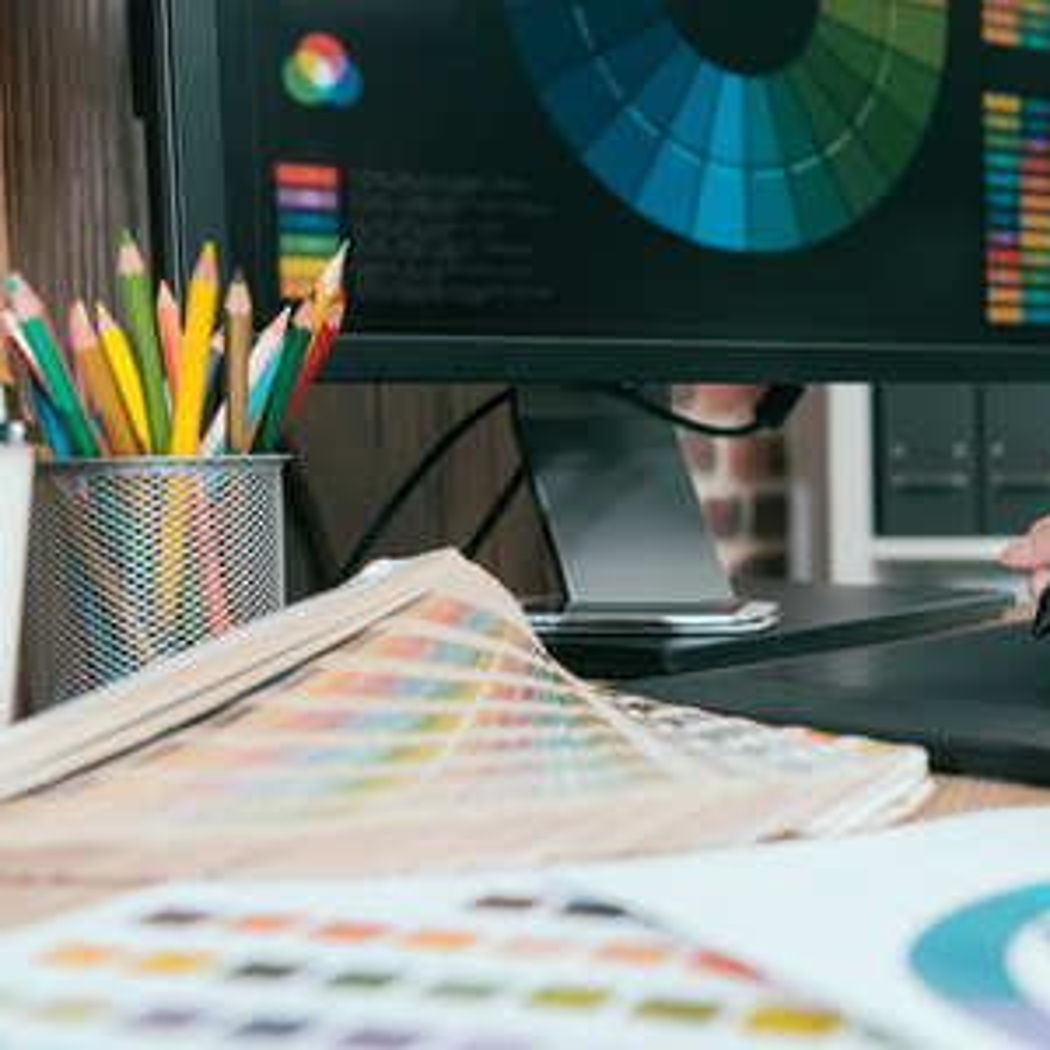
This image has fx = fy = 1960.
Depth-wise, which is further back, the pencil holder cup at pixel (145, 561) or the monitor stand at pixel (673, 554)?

The monitor stand

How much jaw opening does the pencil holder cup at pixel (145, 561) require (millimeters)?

103 millimeters

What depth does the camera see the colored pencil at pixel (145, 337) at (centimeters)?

68.7 centimeters

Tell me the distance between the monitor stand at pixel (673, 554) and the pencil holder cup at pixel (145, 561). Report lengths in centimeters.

30.3 centimeters

